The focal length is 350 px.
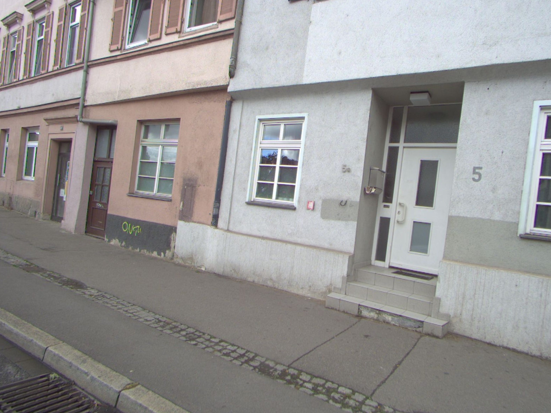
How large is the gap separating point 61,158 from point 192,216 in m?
6.66

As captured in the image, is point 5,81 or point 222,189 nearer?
point 222,189

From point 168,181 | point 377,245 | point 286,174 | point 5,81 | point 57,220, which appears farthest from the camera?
point 5,81

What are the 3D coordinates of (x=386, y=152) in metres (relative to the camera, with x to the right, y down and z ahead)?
(2.03, -0.94, 6.22)

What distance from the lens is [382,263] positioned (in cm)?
613

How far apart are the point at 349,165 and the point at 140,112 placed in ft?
19.0

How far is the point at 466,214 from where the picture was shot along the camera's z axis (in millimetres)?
4635

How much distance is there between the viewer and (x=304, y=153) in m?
6.22

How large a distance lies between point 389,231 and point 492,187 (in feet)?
9.74

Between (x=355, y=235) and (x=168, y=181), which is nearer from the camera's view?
(x=355, y=235)

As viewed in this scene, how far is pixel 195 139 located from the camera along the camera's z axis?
25.4 ft

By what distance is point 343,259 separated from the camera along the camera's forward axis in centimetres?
544

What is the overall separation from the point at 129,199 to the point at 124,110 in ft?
7.37

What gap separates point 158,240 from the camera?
8185 millimetres

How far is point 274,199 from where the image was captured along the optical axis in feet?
21.9

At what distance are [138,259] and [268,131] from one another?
390 centimetres

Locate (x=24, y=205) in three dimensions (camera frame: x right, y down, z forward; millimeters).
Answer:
(-8525, -7, 12477)

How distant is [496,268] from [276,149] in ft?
13.7

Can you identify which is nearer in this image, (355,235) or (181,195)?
(355,235)

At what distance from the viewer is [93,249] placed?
8.37m

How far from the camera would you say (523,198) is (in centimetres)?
426

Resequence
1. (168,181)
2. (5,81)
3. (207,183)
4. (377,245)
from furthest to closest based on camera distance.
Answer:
(5,81) → (168,181) → (207,183) → (377,245)

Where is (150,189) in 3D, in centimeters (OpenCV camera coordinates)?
(-307, -41, 886)
